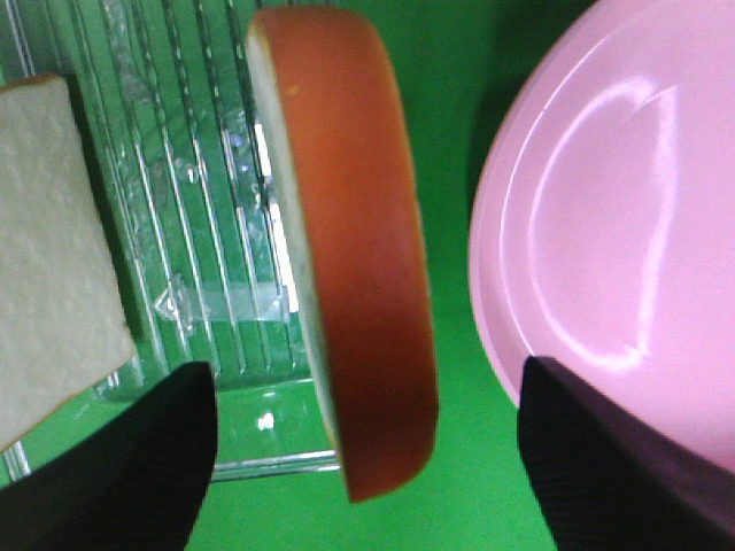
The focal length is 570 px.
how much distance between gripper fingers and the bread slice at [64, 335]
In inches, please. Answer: About 4.8 in.
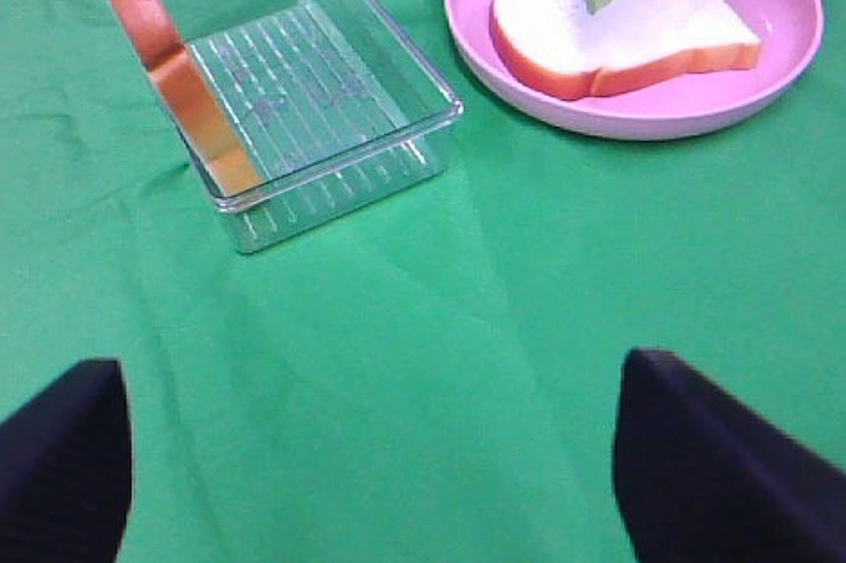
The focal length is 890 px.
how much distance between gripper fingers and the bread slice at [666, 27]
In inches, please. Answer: About 17.0 in.
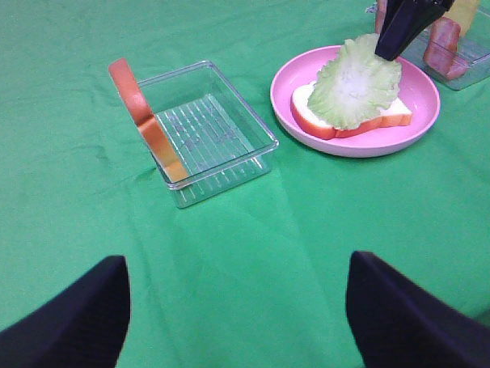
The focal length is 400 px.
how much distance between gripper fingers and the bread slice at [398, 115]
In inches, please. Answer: About 17.1 in.
